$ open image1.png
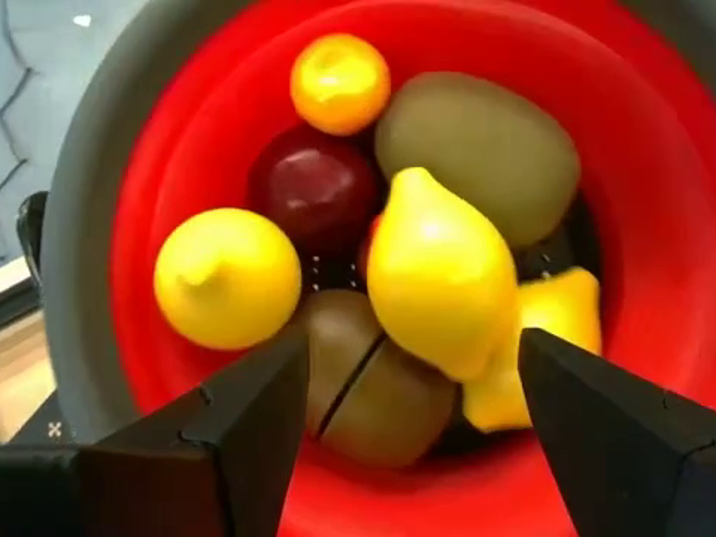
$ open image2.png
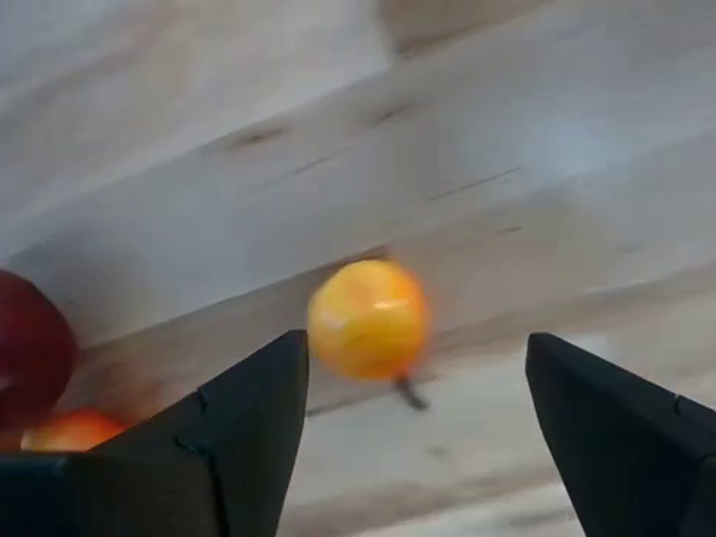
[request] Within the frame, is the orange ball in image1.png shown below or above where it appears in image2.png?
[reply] above
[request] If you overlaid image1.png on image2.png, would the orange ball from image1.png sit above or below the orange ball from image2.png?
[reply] above
